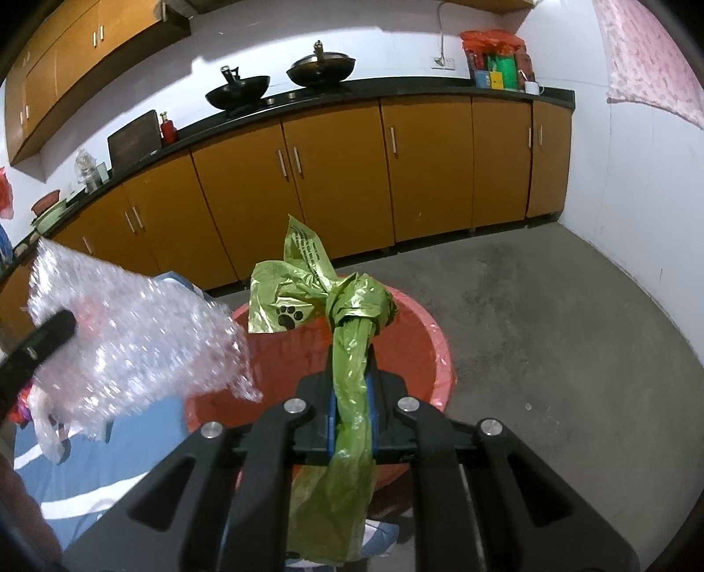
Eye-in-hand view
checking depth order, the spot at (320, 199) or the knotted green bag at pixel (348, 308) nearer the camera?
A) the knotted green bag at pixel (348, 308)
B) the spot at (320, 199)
A) the knotted green bag at pixel (348, 308)
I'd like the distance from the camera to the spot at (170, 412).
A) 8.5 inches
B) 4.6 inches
A) 8.5 inches
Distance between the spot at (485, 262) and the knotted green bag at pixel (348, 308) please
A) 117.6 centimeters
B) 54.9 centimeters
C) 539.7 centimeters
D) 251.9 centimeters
A) 117.6 centimeters
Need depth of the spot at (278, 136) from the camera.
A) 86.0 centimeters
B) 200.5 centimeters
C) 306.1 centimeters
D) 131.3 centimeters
A) 86.0 centimeters
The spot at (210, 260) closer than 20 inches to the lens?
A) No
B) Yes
A) No
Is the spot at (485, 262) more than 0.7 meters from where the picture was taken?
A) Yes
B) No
A) Yes
